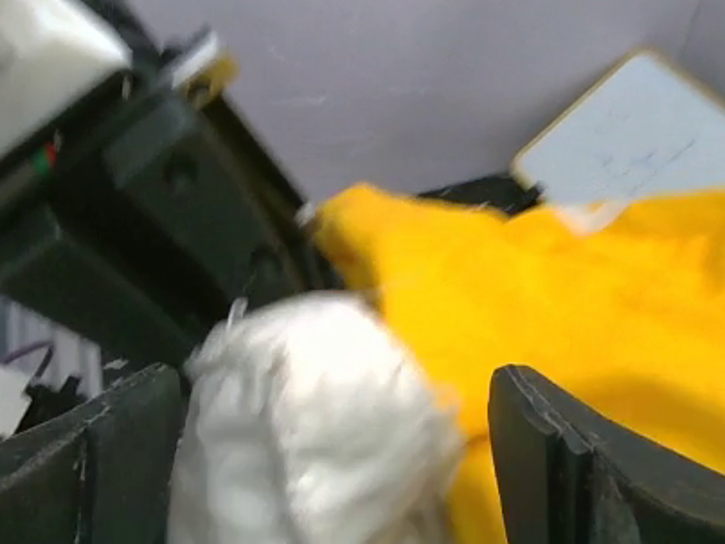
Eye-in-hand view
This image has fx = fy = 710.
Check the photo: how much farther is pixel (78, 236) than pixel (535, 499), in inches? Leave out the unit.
2.0
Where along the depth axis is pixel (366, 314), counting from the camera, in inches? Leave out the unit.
5.8
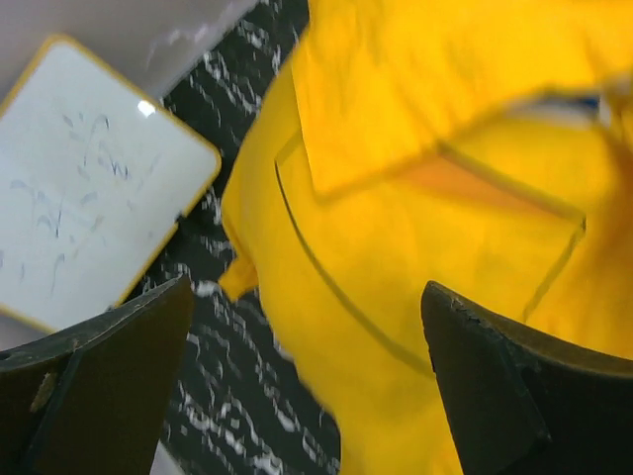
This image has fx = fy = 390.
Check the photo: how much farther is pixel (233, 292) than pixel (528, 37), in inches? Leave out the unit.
13.1
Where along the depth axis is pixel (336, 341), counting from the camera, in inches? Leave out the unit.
7.8
